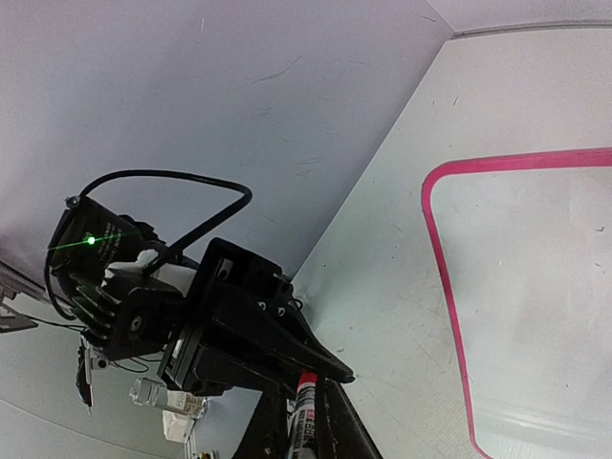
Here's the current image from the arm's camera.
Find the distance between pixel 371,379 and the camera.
about 0.429 m

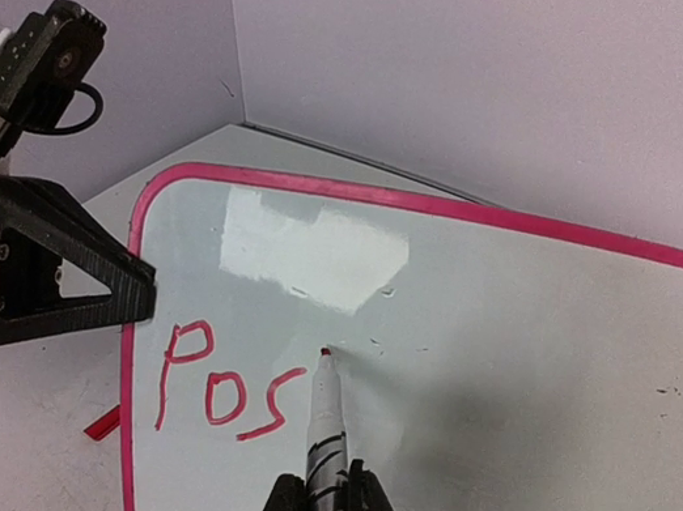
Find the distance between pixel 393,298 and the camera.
about 0.139 m

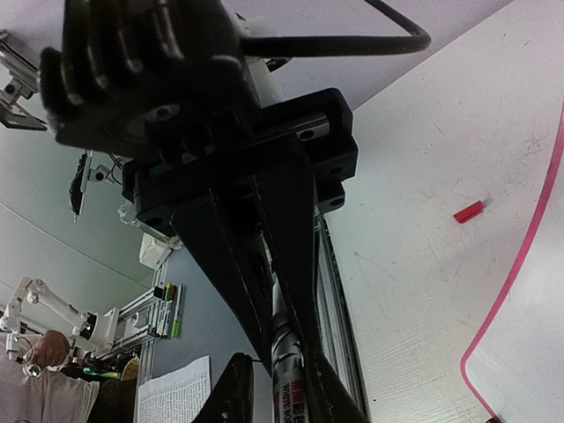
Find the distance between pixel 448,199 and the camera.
about 0.366 m

